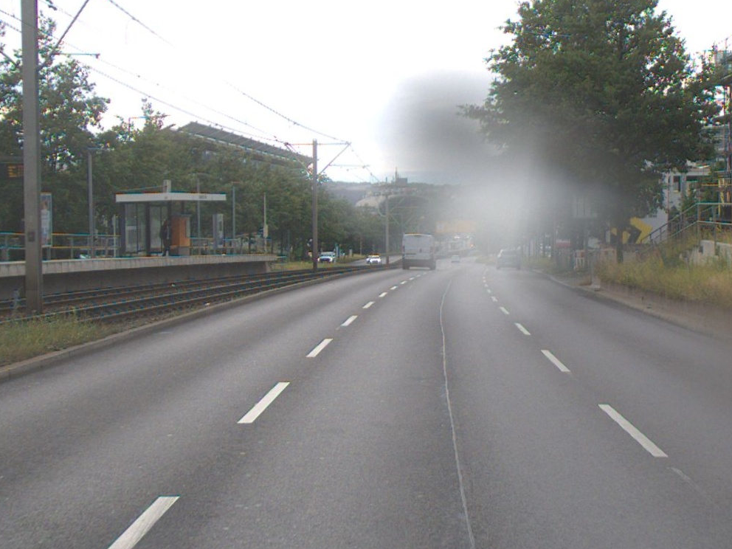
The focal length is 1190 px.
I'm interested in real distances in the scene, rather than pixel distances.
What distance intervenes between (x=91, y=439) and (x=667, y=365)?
9.05 metres

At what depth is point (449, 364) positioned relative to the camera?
52.9 ft

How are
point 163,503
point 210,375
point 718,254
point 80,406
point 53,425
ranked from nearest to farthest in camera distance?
point 163,503
point 53,425
point 80,406
point 210,375
point 718,254

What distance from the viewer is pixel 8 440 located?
9.78 m

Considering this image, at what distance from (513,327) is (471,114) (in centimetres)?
4725

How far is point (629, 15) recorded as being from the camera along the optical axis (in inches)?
1677

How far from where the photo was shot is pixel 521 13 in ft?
223

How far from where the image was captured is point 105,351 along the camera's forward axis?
55.5ft

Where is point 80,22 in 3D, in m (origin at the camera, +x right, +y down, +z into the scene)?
(-6.57, -5.56, 27.91)

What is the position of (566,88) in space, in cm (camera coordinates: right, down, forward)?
(753, -669, 4432)

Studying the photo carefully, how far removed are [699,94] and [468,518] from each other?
121ft

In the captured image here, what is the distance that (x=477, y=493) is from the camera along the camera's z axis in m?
7.69

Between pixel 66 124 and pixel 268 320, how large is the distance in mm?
52108

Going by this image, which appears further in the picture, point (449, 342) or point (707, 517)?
point (449, 342)

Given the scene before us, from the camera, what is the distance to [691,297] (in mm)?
25586

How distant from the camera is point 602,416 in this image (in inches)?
443

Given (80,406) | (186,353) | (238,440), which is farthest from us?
(186,353)

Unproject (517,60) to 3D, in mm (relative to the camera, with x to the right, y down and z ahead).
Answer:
(8980, -12059, 69843)

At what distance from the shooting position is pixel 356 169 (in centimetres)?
6920

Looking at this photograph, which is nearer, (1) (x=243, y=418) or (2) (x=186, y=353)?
(1) (x=243, y=418)

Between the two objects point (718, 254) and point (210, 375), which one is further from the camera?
point (718, 254)

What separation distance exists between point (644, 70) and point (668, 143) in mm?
3182

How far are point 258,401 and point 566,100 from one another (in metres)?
34.4
